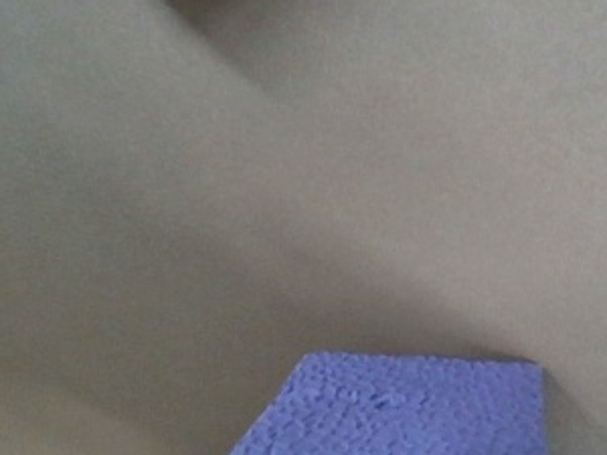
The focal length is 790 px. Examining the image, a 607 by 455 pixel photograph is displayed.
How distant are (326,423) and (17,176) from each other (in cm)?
10.5

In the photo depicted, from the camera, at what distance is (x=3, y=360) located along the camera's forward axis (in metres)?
0.218

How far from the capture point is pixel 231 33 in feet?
0.606

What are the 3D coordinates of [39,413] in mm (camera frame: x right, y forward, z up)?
(-69, 219, -50)

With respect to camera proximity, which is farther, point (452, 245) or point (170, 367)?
point (170, 367)

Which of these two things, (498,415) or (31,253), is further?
(31,253)

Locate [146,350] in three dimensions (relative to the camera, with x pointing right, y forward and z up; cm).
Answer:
(-3.9, 20.6, -3.2)

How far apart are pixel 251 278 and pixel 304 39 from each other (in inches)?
2.28

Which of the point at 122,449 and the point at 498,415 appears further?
the point at 122,449

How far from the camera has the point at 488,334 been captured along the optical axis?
18.1 cm

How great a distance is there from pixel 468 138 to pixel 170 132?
0.070 meters

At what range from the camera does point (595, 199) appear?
169 millimetres

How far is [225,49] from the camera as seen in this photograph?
0.610 ft

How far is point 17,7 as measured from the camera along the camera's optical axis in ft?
0.649

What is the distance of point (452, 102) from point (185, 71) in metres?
0.062

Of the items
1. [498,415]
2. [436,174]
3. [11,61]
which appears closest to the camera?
[498,415]

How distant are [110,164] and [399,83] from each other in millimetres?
73

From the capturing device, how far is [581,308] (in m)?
0.174

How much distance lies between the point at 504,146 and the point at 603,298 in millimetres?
42

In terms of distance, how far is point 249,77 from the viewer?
0.609ft

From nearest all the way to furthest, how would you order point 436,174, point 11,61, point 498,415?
point 498,415 < point 436,174 < point 11,61

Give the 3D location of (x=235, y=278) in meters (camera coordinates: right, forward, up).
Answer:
(-0.016, 0.196, -0.013)

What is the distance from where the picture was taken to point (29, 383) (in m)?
0.218
